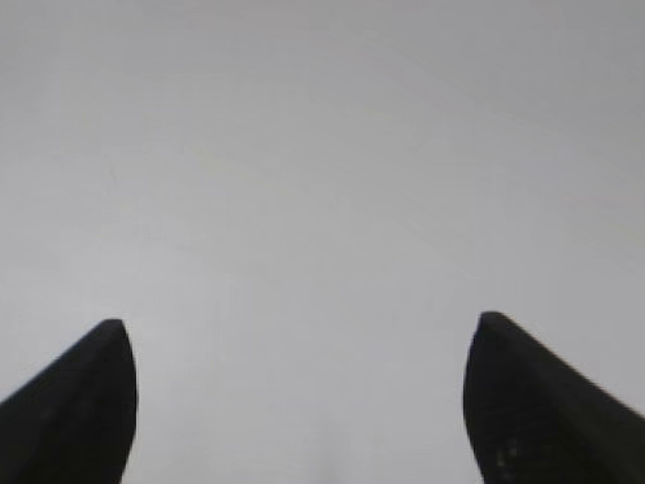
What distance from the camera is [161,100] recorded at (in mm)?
328

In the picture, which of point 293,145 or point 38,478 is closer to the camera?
point 38,478

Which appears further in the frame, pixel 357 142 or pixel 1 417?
pixel 357 142

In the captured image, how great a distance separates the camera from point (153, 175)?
314 mm

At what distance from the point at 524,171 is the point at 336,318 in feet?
0.412

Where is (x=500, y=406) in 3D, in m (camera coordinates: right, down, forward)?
(0.029, 0.027, 0.106)

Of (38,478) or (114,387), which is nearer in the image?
(38,478)

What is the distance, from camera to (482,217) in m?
0.321

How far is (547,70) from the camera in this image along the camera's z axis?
0.351m

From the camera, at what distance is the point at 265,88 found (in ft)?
1.099

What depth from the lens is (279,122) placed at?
1.080 feet

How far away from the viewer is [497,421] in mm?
107

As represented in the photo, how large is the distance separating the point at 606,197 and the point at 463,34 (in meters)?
0.117

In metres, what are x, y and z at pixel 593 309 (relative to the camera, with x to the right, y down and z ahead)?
(0.130, 0.032, 0.309)

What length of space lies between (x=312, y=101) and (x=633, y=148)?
0.171 metres

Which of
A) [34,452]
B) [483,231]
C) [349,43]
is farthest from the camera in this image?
[349,43]

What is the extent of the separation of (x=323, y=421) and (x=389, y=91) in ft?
0.568

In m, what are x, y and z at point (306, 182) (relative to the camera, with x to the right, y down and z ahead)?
(-0.008, -0.030, 0.320)

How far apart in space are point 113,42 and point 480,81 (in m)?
0.198

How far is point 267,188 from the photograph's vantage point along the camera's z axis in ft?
1.039

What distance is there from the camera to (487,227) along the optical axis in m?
0.319

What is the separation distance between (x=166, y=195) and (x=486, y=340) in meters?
0.230

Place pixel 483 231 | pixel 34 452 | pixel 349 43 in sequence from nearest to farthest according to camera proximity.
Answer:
1. pixel 34 452
2. pixel 483 231
3. pixel 349 43
